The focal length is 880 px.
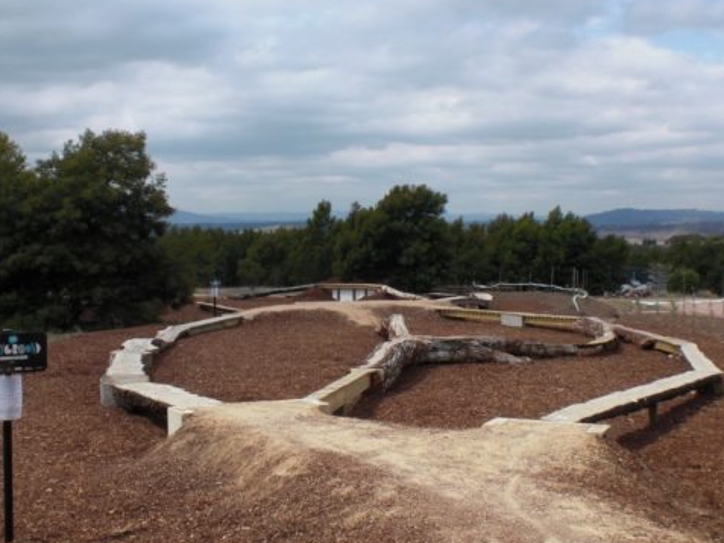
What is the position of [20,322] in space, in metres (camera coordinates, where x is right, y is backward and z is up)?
(-9.14, -23.54, -1.36)

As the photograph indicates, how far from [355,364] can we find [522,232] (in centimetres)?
4959

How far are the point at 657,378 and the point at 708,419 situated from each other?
2726mm

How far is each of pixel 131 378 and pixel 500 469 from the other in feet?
19.1

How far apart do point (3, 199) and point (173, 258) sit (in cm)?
511

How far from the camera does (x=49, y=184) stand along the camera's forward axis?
978 inches

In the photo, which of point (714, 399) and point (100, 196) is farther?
point (100, 196)

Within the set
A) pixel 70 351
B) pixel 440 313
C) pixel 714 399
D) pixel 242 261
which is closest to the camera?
pixel 714 399

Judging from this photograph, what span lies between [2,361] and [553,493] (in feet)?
11.6

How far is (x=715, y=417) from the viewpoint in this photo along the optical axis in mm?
10085

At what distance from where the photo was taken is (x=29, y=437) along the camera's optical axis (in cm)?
839

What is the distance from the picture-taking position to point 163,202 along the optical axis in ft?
84.7

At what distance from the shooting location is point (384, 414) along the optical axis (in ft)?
32.5

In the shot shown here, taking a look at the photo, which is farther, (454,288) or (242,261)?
(242,261)

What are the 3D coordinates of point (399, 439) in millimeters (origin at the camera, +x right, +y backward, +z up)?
(294, -6825, -1299)

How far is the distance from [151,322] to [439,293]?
52.6ft

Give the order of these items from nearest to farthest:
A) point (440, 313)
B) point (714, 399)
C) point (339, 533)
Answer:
point (339, 533), point (714, 399), point (440, 313)

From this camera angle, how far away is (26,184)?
24.9 m

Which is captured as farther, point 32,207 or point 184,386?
point 32,207

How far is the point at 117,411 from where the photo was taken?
977 centimetres

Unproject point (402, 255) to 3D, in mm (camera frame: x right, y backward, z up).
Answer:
(2085, -45043, 808)

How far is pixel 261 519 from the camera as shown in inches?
207

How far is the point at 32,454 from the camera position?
776cm
